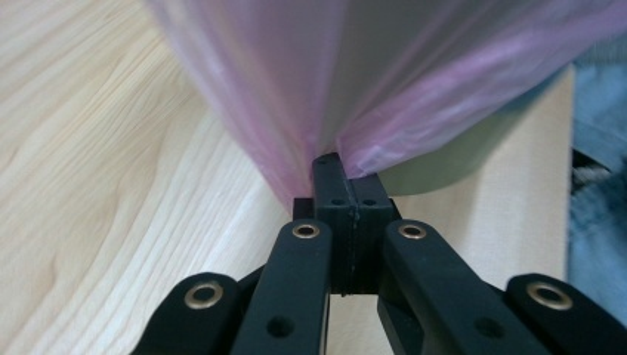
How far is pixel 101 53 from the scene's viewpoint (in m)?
0.289

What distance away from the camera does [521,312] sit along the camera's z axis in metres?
0.056

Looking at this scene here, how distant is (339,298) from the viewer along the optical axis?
0.529 feet

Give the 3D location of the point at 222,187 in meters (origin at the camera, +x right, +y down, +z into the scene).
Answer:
(-0.057, 0.006, 0.202)

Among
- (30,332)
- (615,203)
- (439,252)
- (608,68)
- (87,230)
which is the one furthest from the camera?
(608,68)

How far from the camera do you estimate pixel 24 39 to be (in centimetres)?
31.2

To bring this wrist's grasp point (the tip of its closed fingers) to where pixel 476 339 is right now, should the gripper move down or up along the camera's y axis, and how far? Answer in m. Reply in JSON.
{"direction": "down", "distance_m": 0.017}

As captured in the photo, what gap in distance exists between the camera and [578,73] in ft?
1.034

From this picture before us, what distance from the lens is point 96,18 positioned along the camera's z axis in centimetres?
32.4

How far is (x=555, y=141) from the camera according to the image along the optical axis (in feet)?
0.657

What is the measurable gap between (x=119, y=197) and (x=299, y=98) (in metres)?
0.137

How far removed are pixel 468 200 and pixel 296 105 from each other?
0.365 ft

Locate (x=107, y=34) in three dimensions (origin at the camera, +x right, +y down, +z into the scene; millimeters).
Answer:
(-198, -137, 306)

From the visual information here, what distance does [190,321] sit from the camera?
0.054 m

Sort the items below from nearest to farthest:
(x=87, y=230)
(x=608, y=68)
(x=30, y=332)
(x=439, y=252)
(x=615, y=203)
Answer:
(x=439, y=252) < (x=30, y=332) < (x=87, y=230) < (x=615, y=203) < (x=608, y=68)

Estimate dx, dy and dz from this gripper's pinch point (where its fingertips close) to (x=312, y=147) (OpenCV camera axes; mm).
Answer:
(-10, -23, 47)

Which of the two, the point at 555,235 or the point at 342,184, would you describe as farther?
the point at 555,235

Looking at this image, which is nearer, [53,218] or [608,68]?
[53,218]

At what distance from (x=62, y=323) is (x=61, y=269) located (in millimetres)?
31

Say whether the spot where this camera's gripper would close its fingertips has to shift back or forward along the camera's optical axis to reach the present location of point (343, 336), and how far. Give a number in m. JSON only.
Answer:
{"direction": "forward", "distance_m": 0.038}

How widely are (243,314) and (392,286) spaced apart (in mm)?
36

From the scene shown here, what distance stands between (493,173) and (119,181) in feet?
0.776

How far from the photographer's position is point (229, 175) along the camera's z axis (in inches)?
8.14

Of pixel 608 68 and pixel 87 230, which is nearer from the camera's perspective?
pixel 87 230

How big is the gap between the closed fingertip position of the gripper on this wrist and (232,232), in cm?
9.4

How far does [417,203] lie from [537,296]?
128 millimetres

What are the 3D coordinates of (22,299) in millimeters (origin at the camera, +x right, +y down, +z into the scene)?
(-157, 66, 173)
